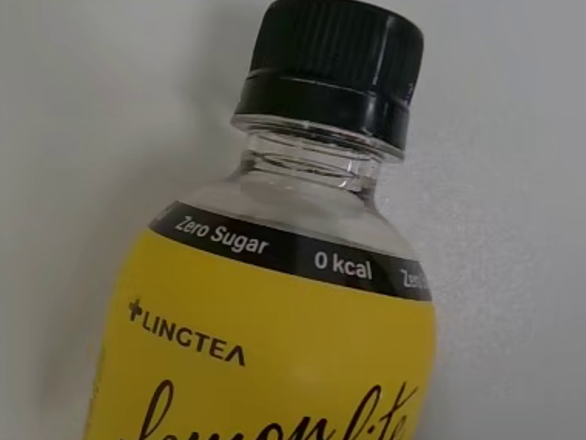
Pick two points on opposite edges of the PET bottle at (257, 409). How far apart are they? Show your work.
Real size ≈ 5.7 cm
Endpoints: (95, 379), (410, 439)
Size in pixels = √((410 − 95)² + (439 − 379)²) = 321 px
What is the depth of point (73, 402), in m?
0.152
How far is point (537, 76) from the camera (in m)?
0.143
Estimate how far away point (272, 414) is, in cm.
9.2
